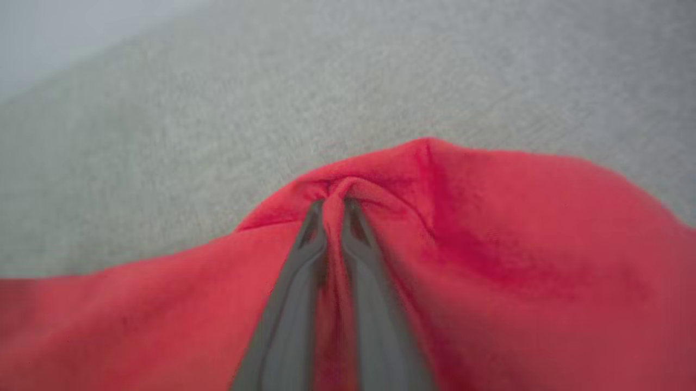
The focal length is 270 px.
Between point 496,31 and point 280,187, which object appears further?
point 496,31

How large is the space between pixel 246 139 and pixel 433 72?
0.360ft

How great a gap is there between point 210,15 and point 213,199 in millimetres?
155

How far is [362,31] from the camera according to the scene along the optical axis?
169 mm

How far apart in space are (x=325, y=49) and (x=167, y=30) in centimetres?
12.7

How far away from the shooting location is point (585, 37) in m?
0.16

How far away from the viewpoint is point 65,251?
12.2 centimetres

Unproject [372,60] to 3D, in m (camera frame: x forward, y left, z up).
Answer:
(0.157, -0.015, 0.075)

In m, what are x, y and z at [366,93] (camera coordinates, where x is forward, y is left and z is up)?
(0.147, -0.011, 0.052)

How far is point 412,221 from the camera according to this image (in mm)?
116

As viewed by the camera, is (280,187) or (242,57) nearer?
(280,187)

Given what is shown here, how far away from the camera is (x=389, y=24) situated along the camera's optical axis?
0.17 m

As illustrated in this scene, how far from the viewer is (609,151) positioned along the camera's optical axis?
12.6 centimetres

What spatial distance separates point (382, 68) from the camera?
0.15 meters

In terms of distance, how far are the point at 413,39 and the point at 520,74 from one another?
6.5 cm

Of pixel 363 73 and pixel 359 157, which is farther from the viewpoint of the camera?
pixel 363 73

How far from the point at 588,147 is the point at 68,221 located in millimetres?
263

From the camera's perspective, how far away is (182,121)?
149 mm

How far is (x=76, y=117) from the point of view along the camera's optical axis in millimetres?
161

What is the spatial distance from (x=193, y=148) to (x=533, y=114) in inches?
7.05

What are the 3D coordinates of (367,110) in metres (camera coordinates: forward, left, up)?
(0.142, -0.011, 0.041)
